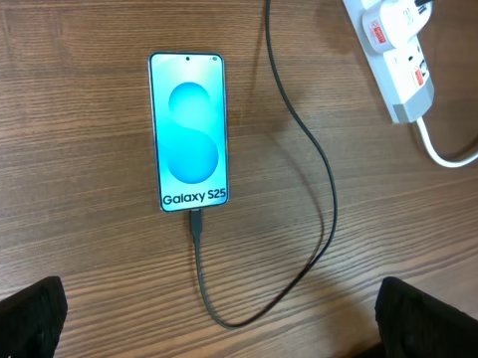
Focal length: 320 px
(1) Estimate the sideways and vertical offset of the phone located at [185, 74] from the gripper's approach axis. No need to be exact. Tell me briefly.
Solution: It's 4 cm left and 3 cm up.
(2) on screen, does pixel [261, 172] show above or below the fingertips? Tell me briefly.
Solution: Pixel [261, 172] appears above the fingertips in the image.
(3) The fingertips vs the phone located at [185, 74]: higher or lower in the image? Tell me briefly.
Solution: In the image, the fingertips appear lower than the phone located at [185, 74].
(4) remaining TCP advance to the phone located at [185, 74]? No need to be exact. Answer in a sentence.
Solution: In the gripper's forward direction, the gap from the tips to the phone located at [185, 74] measures 23 cm.
